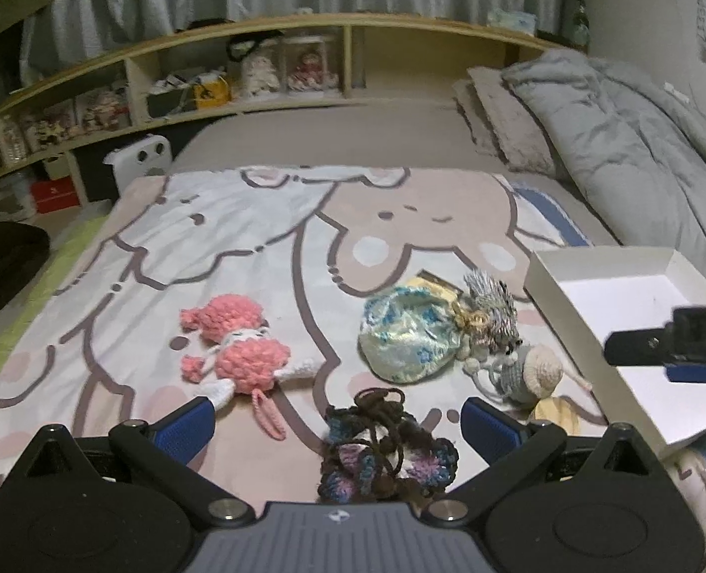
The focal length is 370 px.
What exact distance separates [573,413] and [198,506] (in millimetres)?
309

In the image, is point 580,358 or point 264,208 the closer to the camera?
point 580,358

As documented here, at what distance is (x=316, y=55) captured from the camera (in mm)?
1029

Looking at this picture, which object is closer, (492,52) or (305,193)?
(305,193)

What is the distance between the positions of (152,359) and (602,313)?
1.648ft

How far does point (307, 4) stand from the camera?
3.557 feet

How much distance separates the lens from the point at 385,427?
0.228m

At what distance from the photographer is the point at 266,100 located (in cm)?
107.2

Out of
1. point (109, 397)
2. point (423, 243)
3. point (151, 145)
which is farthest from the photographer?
point (151, 145)

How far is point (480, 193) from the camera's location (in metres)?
0.597

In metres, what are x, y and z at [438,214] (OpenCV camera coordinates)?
(0.129, -0.110, 0.553)

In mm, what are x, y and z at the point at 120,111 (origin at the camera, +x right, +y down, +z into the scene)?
(-790, -625, 1007)

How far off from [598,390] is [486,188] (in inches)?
16.34

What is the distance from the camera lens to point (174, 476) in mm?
65

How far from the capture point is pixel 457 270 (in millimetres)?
447

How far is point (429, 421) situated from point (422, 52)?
1.332m

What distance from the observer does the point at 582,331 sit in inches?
12.22

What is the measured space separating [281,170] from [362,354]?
43.5cm

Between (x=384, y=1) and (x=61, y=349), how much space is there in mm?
1444

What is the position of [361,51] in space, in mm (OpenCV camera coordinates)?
(37, -863, 1176)

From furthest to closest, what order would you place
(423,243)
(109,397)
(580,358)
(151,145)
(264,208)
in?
1. (151,145)
2. (264,208)
3. (423,243)
4. (580,358)
5. (109,397)

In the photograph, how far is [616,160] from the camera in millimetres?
591

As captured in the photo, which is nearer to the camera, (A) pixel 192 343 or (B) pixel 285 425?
(B) pixel 285 425
